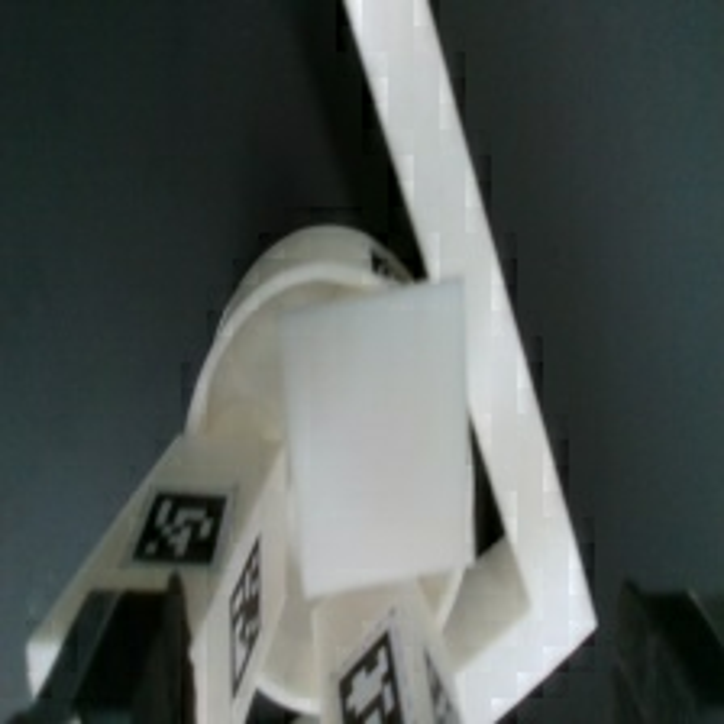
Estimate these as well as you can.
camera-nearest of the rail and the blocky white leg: The blocky white leg
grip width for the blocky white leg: 3.3 cm
